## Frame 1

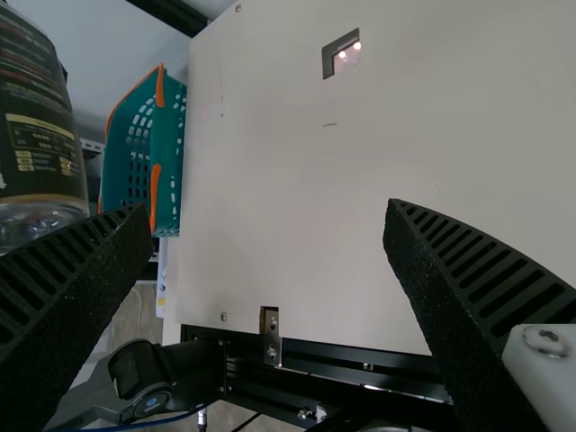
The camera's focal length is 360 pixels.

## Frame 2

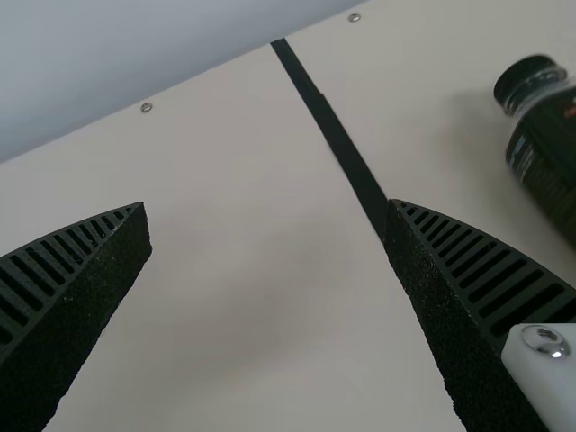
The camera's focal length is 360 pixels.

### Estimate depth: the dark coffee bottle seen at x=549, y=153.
199 millimetres.

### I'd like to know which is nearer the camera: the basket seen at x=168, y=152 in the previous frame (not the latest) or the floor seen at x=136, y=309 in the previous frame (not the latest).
The basket.

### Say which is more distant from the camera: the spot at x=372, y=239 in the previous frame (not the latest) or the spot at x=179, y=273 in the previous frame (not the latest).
The spot at x=179, y=273 in the previous frame (not the latest).

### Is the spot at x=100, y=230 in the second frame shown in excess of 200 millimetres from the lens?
No.

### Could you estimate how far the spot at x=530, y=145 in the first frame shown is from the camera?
317 millimetres.

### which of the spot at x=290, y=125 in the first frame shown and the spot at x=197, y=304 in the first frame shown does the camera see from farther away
The spot at x=197, y=304 in the first frame shown.

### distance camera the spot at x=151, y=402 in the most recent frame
240 millimetres.

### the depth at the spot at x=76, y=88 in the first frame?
1021 millimetres.

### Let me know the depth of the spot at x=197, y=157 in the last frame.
342 millimetres.

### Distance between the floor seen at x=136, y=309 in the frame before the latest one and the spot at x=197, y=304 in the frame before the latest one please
1975 millimetres.

